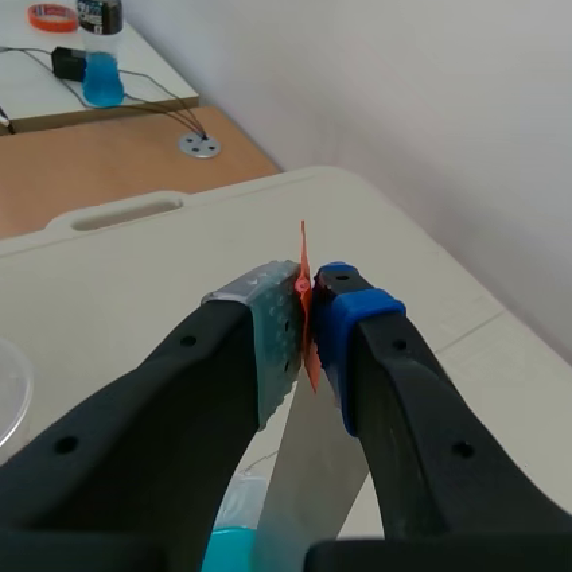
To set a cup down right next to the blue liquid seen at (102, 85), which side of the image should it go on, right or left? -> left
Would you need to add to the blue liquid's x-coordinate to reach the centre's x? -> yes
